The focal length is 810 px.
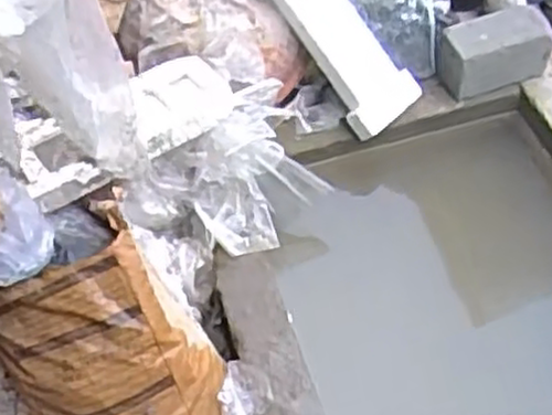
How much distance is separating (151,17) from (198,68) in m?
0.14

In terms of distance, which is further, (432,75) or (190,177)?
(432,75)

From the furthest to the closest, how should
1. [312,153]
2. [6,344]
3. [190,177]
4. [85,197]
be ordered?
[312,153] > [190,177] > [85,197] > [6,344]

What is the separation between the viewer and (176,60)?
57.22 inches

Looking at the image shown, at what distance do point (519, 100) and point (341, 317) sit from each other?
57.2 cm

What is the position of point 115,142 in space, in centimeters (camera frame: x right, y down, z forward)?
(-22.7, -9.1, 114.5)

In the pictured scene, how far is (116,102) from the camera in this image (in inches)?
45.60

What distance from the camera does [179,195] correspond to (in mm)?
1493

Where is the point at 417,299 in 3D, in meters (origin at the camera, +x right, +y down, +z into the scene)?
(0.282, 0.184, 1.619)

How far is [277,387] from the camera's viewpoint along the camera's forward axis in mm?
1273

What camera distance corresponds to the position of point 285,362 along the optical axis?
1315mm

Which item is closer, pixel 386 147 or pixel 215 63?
pixel 215 63

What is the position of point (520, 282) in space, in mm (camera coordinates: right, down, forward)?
(469, 143, 1571)

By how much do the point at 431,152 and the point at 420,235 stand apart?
182 millimetres

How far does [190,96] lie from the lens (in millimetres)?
1444

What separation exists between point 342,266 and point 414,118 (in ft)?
1.08

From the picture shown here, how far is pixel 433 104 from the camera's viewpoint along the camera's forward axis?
5.425 feet

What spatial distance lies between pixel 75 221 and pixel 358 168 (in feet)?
2.08

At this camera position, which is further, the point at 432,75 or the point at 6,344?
the point at 432,75

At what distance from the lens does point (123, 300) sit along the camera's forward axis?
1.15 m

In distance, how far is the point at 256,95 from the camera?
153.4 cm

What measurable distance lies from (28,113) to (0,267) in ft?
1.39

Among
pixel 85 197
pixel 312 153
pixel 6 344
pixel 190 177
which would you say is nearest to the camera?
pixel 6 344
